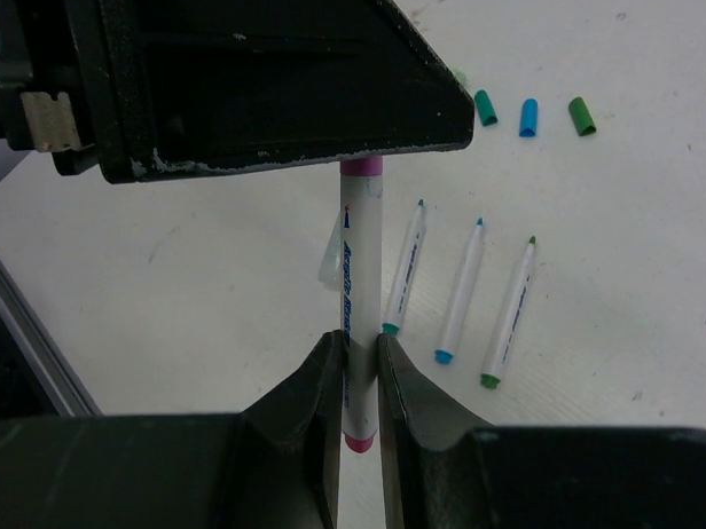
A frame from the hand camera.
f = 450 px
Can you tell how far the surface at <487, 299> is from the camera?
about 31.6 centimetres
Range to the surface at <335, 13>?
about 9.4 centimetres
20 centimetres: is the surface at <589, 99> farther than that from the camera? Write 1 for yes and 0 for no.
1
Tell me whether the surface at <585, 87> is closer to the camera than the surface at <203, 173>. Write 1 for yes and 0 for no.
0
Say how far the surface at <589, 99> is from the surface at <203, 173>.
about 36.5 centimetres
